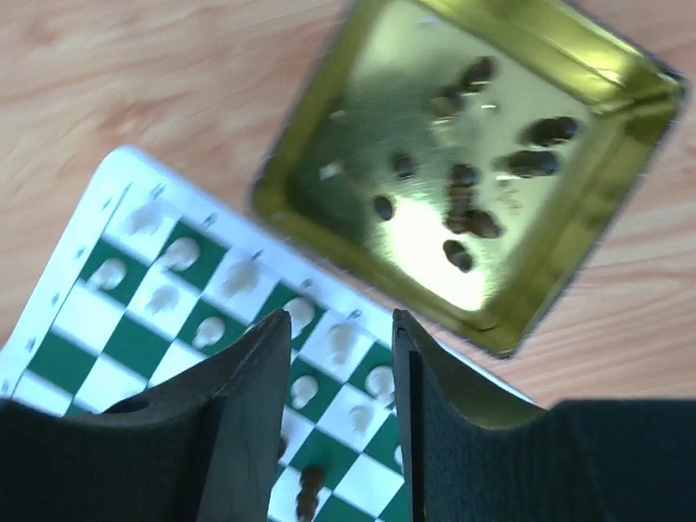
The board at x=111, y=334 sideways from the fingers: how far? left: 16cm
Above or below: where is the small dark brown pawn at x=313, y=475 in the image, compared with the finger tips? below
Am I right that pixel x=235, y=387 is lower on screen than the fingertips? yes
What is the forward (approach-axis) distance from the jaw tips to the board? 8cm
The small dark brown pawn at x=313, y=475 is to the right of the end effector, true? no
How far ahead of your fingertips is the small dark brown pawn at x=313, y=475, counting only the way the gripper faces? 1cm
